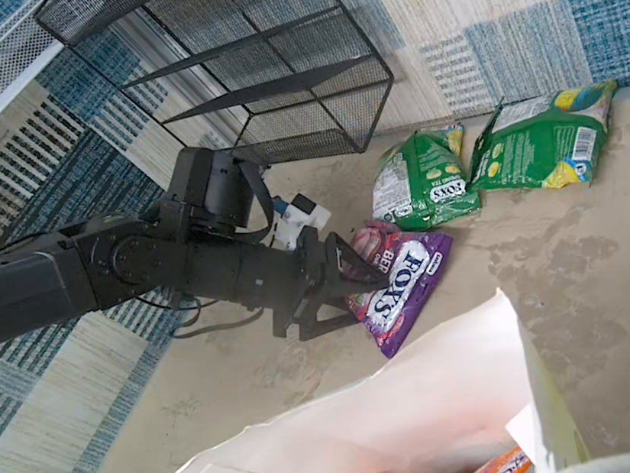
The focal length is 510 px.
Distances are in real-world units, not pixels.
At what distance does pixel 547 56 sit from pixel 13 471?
87.5 centimetres

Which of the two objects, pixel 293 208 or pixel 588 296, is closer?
pixel 588 296

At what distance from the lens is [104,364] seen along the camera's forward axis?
866 mm

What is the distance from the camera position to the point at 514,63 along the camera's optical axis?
613mm

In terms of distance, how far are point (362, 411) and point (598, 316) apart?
0.891ft

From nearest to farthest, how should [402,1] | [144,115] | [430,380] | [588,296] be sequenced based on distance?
[430,380]
[588,296]
[402,1]
[144,115]

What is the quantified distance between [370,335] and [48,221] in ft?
1.710

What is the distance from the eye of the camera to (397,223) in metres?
0.615

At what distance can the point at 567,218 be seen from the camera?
48.0 cm

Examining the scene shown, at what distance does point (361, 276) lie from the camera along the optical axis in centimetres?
53.7

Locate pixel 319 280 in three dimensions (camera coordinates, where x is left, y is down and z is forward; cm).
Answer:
(-0.9, 3.9, 49.4)

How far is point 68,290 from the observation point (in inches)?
16.33

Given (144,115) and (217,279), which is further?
(144,115)

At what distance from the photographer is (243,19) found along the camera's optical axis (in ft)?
2.478

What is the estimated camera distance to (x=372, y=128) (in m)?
0.656

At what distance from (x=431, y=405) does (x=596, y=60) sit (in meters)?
0.493

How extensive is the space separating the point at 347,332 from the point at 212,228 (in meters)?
0.204

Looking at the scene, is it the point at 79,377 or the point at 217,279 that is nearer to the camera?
the point at 217,279

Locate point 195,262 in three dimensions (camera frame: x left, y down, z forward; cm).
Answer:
(9.7, 2.2, 47.0)

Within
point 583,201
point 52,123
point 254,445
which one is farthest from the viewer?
point 52,123

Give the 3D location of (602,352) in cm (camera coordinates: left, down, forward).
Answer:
(-23.5, 8.9, 38.3)

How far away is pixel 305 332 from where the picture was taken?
55.2cm

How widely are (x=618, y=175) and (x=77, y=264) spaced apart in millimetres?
480
